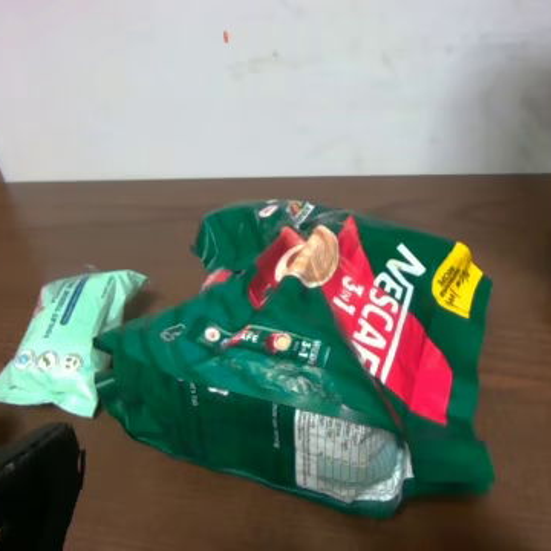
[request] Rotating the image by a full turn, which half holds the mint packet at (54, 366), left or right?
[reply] Left.
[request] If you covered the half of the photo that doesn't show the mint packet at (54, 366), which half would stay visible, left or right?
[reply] Left.
